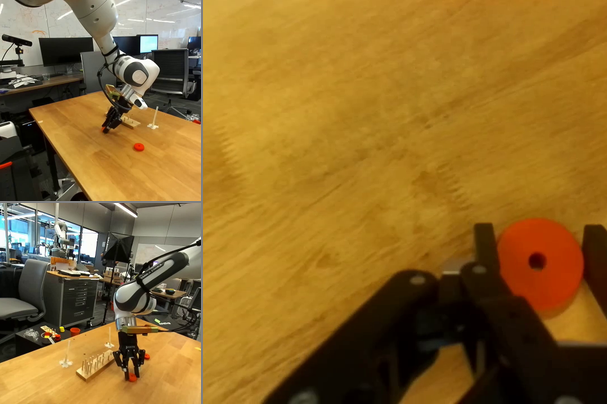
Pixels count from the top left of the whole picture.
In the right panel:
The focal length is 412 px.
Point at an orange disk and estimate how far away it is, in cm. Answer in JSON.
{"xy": [542, 282], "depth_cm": 16.6}
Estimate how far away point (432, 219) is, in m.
0.181
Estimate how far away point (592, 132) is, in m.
0.197
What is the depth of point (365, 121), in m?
0.194
